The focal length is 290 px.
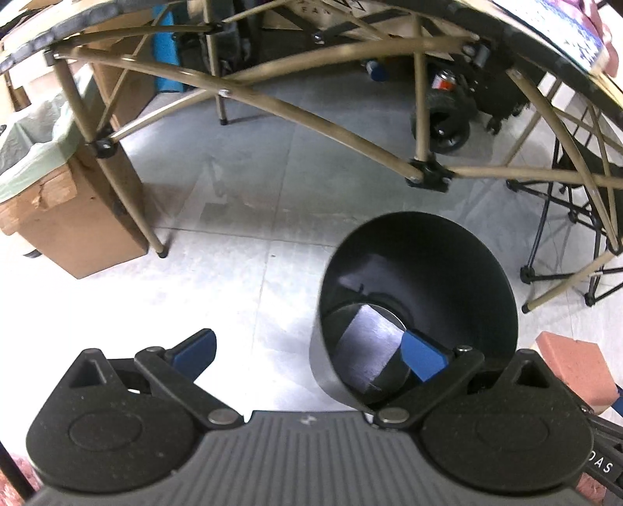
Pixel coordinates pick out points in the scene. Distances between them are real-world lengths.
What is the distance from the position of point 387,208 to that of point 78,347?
0.75 m

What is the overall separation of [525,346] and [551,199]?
353mm

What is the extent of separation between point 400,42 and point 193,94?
18.7 cm

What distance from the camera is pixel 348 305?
1.701ft

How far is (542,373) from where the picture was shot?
0.07m

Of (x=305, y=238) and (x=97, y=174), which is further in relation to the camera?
(x=305, y=238)

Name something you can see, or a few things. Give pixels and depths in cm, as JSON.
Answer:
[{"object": "cardboard box", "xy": [70, 218], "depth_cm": 35.9}]

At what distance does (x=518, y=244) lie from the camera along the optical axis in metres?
0.62

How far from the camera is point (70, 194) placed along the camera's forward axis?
0.997 feet

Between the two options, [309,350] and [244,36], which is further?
[244,36]

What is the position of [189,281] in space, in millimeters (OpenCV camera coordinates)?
(-234, 41, 530)

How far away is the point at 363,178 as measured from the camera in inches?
26.30

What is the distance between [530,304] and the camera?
516mm

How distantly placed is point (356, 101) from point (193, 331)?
79.6 cm

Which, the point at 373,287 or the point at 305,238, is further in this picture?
the point at 305,238

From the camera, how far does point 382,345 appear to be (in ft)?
1.60

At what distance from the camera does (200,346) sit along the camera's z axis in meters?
0.12

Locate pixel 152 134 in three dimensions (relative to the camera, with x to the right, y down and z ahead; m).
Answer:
(-0.467, -0.371, 0.709)
